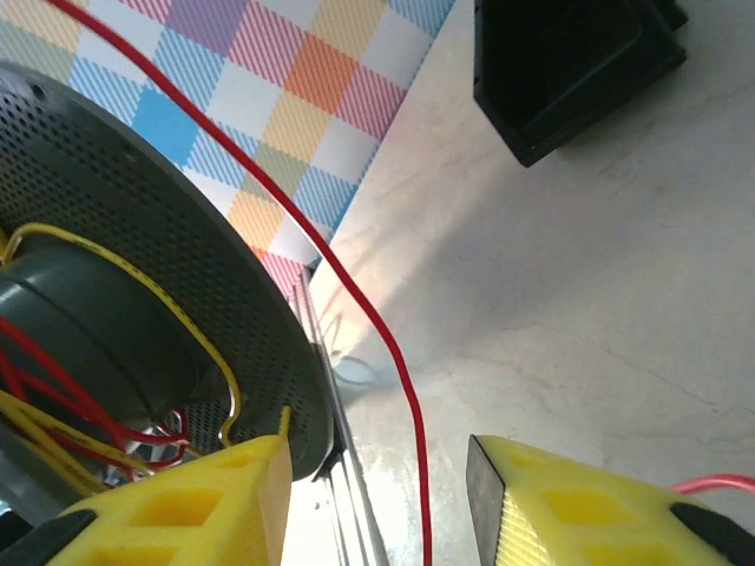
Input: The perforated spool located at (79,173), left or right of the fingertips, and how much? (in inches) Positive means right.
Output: -3
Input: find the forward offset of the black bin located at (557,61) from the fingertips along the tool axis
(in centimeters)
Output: 38
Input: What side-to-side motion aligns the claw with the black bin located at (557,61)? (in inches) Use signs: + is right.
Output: 6
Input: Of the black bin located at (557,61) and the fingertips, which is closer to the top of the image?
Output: the black bin located at (557,61)
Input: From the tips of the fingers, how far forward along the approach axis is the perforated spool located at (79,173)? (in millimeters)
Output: 63
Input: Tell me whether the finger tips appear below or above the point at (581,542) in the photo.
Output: above
